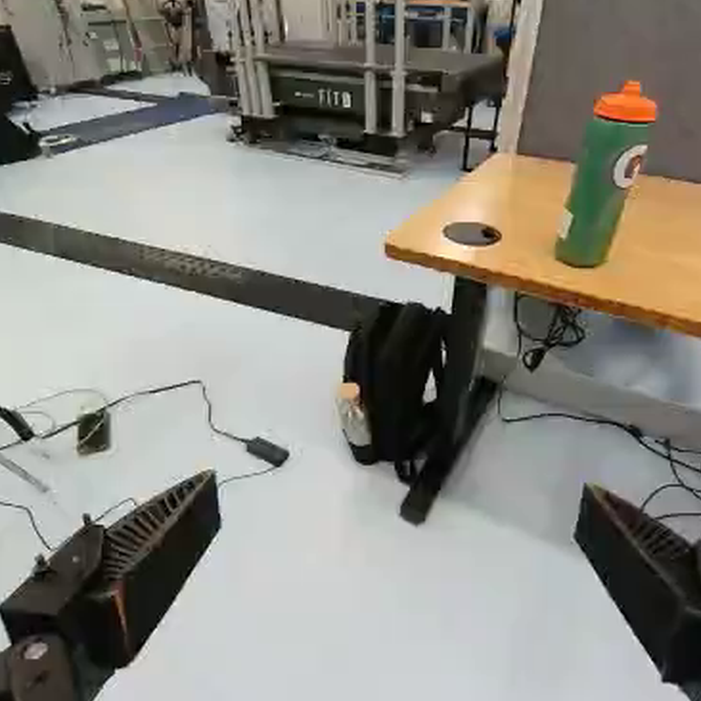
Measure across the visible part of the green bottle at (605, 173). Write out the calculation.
Physical size ≈ 7.1 cm
Edge pixels: (578, 166), (633, 182)
Apparent size = sqrt((633 - 578)^2 + (182 - 166)^2) = 57 px
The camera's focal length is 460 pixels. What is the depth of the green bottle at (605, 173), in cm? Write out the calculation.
Distance = focal length * physical size / apparent size = 460 * 7.1 / 57 = 57.3 cm
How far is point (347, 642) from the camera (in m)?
0.906
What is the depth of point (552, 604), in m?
0.968
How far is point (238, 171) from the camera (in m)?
3.033
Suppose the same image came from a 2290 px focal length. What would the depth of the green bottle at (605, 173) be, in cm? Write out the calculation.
Distance = focal length * physical size / apparent size = 2290 * 7.1 / 57 = 285.2 cm
